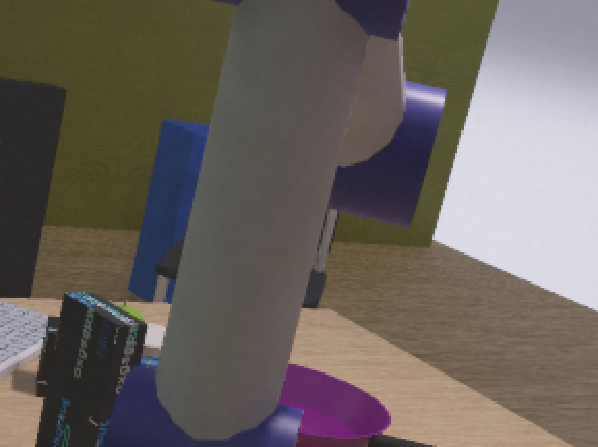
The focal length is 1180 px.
[INFO] distance between the box at pixel <85, 385> and point <90, 383> (mm): 7
[INFO] distance between point <19, 309> and point <222, 116> (mm): 907
[INFO] distance between point <224, 344> and point <290, 377> (mm): 781
